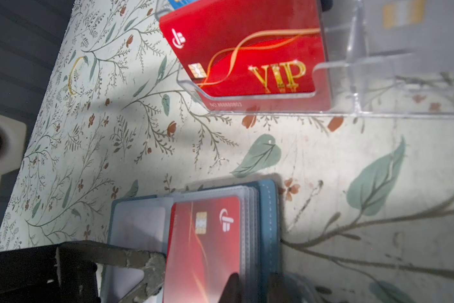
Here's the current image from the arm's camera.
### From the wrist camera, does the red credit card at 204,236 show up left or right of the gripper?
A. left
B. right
A

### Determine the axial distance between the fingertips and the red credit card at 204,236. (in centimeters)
2.4 cm.

